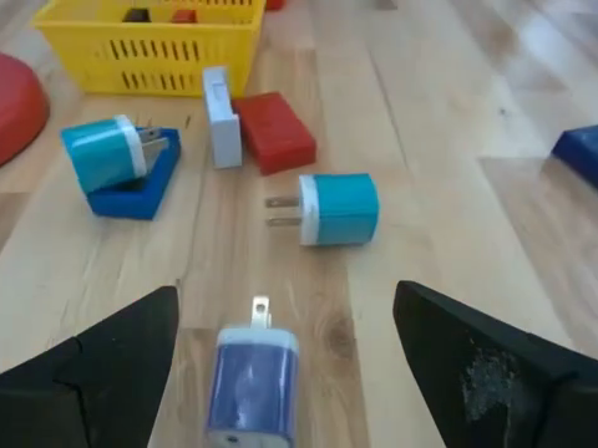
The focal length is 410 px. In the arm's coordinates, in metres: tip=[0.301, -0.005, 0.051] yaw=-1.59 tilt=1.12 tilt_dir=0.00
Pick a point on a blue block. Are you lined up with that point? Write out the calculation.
Blue block: pixel (131, 199)
Going straight down, the gripper lands at: (289, 359)
Offset right in the image ~ -0.076 m
Offset up in the image ~ 0.092 m
Image right, in the arm's axes = (cos(yaw), sin(yaw)) = (cos(-1.59), sin(-1.59)) = (-0.019, -1.000)
Image up, in the arm's axes = (-sin(yaw), cos(yaw)) = (1.000, -0.019)
Move = offset right * image right + offset up * image up = -0.076 * (-0.019, -1.000) + 0.092 * (1.000, -0.019) = (0.093, 0.074) m
Goal = tip + move = (0.301, -0.005) + (0.093, 0.074) = (0.394, 0.069) m
Length of the move = sqrt(0.093**2 + 0.074**2) = 0.119 m
Lined up (within 0.02 m)? 0.119 >= 0.02, so no
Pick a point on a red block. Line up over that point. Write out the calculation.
Red block: pixel (280, 142)
Going straight down, the gripper lands at: (289, 359)
Offset right in the image ~ 0.002 m
Offset up in the image ~ 0.137 m
Image right, in the arm's axes = (cos(yaw), sin(yaw)) = (cos(-1.59), sin(-1.59)) = (-0.019, -1.000)
Image up, in the arm's axes = (-sin(yaw), cos(yaw)) = (1.000, -0.019)
Move = offset right * image right + offset up * image up = 0.002 * (-0.019, -1.000) + 0.137 * (1.000, -0.019) = (0.137, -0.005) m
Goal = tip + move = (0.301, -0.005) + (0.137, -0.005) = (0.438, -0.010) m
Length of the move = sqrt(0.137**2 + (-0.005)**2) = 0.137 m
Lined up before moving (within 0.02 m)? 0.137 >= 0.02, so no
